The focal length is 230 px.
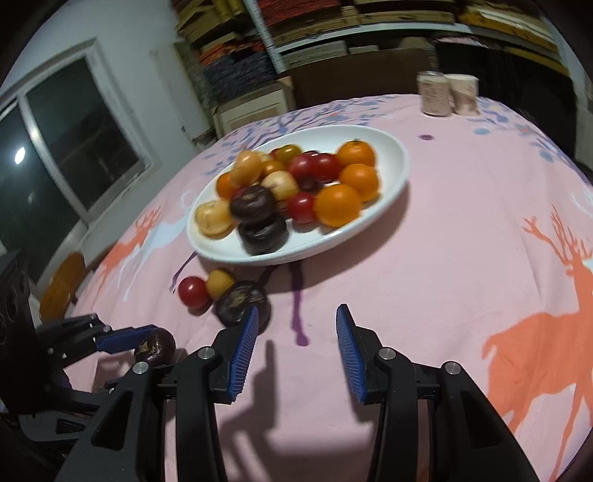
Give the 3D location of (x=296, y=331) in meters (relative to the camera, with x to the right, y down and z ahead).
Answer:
(-0.001, 0.053, 0.150)

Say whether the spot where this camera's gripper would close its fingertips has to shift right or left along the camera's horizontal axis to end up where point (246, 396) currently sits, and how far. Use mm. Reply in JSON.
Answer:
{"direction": "left", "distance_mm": 35}

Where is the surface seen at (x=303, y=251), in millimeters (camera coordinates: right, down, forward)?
(4, -1, 149)

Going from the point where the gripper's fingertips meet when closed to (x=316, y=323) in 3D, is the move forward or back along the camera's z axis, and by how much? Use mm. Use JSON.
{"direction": "forward", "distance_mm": 20}

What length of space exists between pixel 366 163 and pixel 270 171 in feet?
0.353

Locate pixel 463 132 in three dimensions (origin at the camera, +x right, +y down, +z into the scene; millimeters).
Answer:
(265, -194, 257)

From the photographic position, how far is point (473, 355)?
9.1cm

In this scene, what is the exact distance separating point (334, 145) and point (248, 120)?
131.1 centimetres

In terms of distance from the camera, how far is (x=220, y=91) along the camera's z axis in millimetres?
1341

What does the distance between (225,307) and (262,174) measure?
0.160m

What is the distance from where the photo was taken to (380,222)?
7.48 inches

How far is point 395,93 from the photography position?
37.12 inches

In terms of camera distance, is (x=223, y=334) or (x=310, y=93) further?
(x=310, y=93)

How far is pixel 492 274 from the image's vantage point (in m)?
0.116

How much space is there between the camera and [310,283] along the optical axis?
17.3 cm

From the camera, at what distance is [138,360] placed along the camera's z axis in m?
0.122

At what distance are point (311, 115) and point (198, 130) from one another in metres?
1.278

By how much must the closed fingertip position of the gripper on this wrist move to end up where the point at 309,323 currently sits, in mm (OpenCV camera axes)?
(6, 11, 22)

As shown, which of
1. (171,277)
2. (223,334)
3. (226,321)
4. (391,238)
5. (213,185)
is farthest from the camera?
(213,185)

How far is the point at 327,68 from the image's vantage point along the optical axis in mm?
976

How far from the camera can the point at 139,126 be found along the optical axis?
3.260 feet

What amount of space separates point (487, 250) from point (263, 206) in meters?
0.183

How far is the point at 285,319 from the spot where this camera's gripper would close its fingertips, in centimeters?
3.3

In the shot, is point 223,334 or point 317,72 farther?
point 317,72

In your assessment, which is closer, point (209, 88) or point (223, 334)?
point (223, 334)

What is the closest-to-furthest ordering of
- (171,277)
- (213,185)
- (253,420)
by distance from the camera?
(253,420)
(171,277)
(213,185)

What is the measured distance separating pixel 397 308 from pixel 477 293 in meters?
0.058
